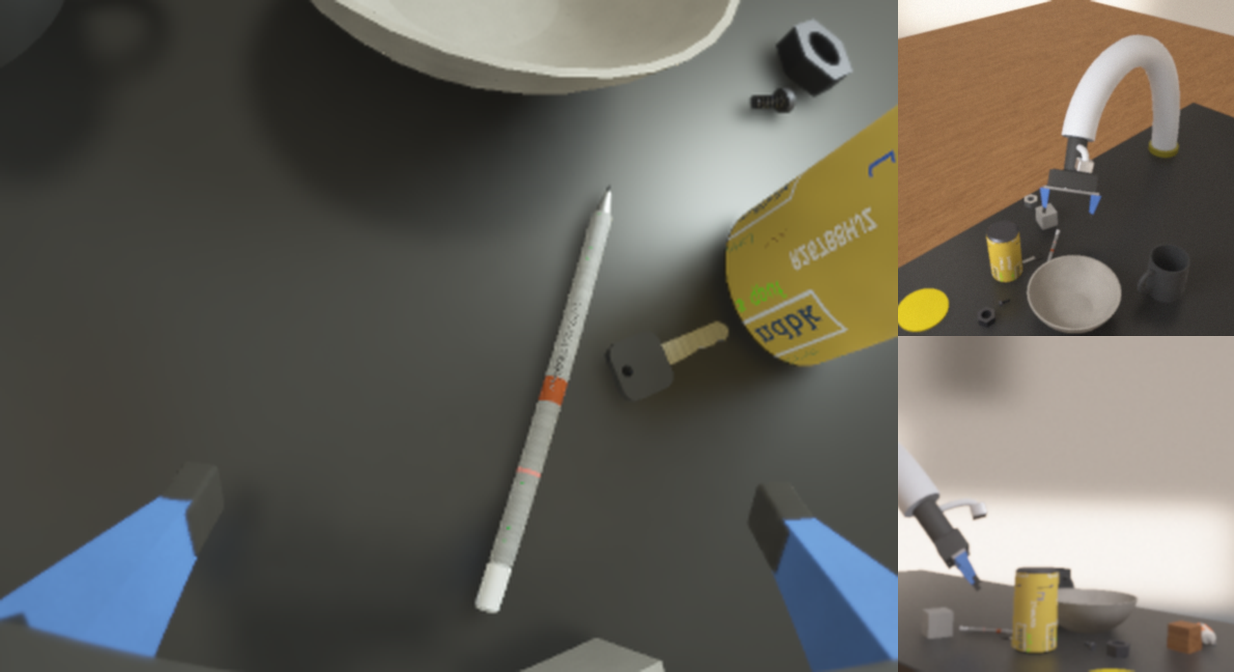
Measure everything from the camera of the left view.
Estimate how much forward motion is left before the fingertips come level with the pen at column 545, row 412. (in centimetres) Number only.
7.6
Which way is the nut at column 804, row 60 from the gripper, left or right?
right
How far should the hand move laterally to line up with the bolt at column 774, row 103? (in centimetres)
right by 12.6
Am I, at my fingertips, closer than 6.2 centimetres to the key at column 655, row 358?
no
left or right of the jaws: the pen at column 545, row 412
right
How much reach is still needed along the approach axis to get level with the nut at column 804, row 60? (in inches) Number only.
7.6
